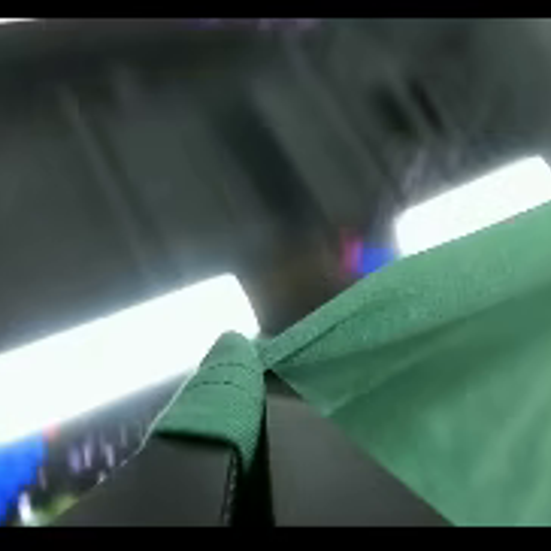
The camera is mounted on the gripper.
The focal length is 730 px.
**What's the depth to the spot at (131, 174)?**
65.0 centimetres

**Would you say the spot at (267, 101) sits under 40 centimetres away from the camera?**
no

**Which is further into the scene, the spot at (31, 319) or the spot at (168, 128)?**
the spot at (168, 128)

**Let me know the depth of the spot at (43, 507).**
51.7 centimetres

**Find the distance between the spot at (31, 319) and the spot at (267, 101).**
34.1 centimetres

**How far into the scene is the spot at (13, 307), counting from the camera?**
55.6 centimetres

